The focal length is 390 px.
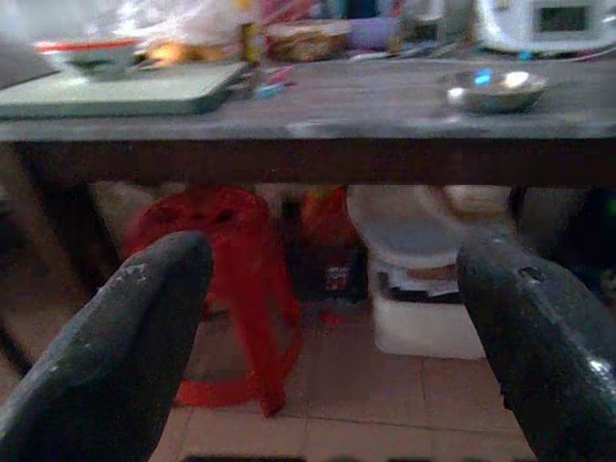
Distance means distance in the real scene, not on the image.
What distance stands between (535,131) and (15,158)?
65.9 cm

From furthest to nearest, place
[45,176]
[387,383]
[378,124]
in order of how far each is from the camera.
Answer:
1. [387,383]
2. [45,176]
3. [378,124]

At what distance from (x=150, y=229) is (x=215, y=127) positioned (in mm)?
360

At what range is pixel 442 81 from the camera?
61.0cm

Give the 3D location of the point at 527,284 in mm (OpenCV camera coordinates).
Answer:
(40, 10, 72)

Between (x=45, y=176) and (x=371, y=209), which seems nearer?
(x=45, y=176)

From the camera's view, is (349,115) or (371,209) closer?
(349,115)

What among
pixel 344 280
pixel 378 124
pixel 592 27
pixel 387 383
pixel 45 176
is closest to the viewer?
pixel 378 124

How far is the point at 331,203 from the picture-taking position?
101.3cm

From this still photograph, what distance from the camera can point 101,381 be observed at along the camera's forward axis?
2.25 inches

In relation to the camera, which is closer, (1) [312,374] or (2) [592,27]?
(2) [592,27]

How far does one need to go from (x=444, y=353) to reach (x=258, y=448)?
0.490 m

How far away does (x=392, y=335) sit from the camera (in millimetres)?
950

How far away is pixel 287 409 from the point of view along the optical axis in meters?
0.900

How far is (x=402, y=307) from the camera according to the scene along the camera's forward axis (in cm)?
88.5

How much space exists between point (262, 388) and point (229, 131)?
1.904 ft

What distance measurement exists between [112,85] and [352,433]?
31.74 inches

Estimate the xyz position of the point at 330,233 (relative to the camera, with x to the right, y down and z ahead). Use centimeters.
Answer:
(5.2, 1.3, 105.1)

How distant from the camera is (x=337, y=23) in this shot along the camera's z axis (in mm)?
821

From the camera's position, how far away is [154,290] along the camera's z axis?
0.231ft

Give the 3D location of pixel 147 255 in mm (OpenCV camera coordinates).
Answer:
(-33, 5, 80)

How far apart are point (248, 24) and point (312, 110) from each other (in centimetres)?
36.7

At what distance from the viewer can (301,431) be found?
86.1cm
